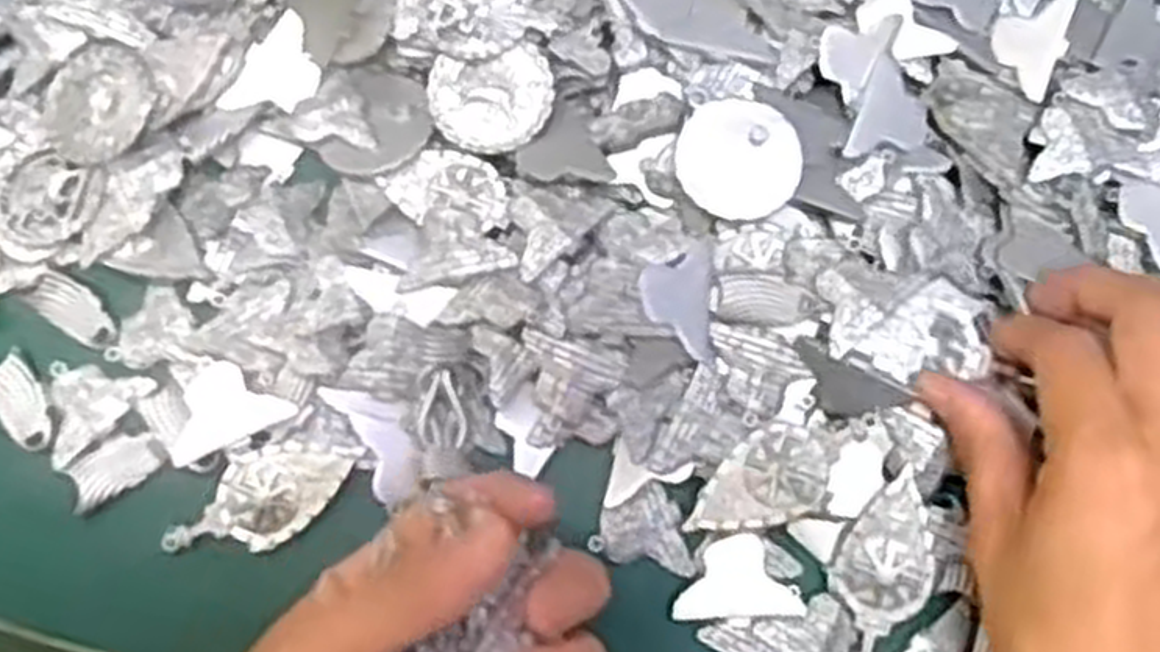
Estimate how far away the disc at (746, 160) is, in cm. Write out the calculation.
Endpoints: (673, 158), (803, 158)
Physical span ≈ 3.9 cm
Apparent span = 803 − 673 = 130 px
Focal length ≈ 1240 px
Distance = focal length × physical span ÷ apparent span = 1240 × 3.9 ÷ 130 = 37.2 cm
